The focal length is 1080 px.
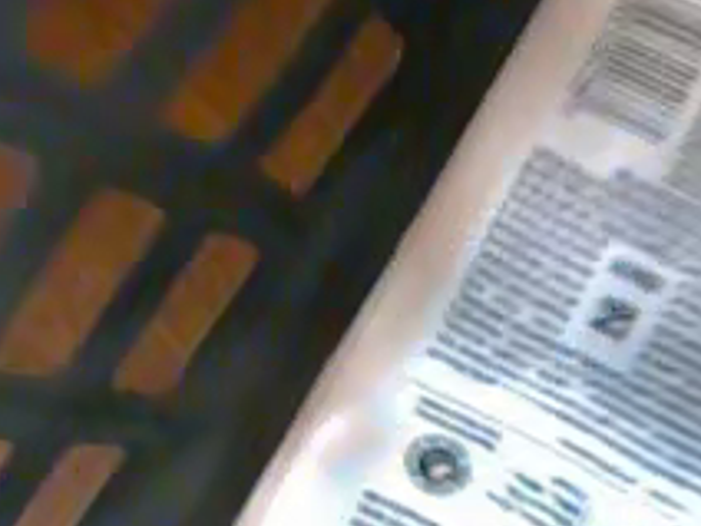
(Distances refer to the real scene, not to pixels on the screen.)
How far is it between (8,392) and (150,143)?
0.122 feet

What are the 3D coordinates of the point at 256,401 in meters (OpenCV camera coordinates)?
(-0.014, 0.022, 0.173)

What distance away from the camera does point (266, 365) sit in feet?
0.562

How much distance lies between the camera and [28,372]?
0.472 feet

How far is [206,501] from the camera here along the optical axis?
0.176 meters

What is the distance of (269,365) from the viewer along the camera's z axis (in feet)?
0.562

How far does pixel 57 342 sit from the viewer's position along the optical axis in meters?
0.145

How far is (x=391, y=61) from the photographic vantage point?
0.507 ft

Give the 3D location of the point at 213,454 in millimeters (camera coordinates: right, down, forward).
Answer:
(-21, 31, 174)

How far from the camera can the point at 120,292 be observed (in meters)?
0.147

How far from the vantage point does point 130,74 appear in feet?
0.415

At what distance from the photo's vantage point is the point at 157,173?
138 millimetres

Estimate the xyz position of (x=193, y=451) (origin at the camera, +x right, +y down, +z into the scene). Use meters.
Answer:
(-0.024, 0.030, 0.174)
